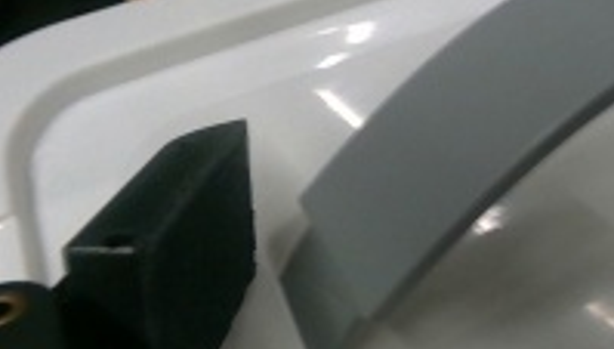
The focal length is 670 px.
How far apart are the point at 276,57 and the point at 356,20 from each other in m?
0.022

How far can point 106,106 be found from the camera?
0.458ft

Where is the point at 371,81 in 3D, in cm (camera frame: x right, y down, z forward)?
(1.4, -2.0, 14.4)

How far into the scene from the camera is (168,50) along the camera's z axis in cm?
15.3

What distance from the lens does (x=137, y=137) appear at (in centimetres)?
13.2

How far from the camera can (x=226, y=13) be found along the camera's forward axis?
0.508ft

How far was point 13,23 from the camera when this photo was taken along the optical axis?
253 mm

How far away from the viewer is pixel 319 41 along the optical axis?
154 millimetres

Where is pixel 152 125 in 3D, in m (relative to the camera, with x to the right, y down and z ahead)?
(-0.029, -0.010, 0.135)

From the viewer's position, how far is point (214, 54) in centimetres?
15.6

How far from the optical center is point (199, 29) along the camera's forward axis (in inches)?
6.05
